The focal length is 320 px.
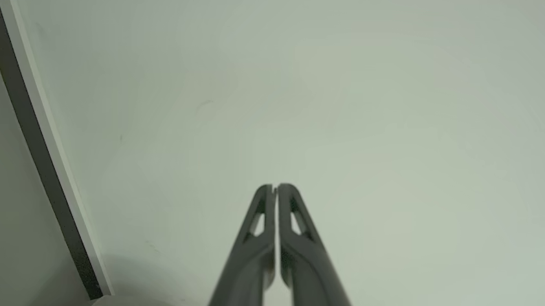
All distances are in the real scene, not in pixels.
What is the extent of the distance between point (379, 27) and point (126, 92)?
0.463 m

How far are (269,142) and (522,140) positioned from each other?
1.642 feet

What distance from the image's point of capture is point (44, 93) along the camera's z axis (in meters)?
0.585

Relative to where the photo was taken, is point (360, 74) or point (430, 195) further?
point (430, 195)

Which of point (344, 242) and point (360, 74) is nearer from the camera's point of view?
point (360, 74)

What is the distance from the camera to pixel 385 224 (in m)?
0.715

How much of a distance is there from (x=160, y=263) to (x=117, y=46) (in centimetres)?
51.6

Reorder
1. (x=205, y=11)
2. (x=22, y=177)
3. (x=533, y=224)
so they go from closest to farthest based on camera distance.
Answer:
1. (x=205, y=11)
2. (x=22, y=177)
3. (x=533, y=224)

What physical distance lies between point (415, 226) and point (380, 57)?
1.305ft

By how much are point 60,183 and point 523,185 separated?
0.995 meters

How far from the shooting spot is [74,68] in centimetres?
56.8

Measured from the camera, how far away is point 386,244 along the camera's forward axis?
74.1cm

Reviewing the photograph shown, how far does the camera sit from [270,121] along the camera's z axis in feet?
2.001

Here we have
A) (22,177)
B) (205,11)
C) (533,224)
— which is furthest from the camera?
(533,224)

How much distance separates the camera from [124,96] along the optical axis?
59.0 cm

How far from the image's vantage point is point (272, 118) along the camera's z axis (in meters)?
0.608

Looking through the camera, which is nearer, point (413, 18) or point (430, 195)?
point (413, 18)

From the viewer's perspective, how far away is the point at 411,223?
715mm

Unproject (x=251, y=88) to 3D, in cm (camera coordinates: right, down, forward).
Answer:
(-3.8, -11.7, 58.3)

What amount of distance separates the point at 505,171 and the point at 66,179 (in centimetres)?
92.3

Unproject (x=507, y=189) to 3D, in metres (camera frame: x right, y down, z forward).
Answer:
(0.507, 0.079, 0.670)

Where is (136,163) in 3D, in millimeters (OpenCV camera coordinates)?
(-281, 22, 650)

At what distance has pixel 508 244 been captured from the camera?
733 mm
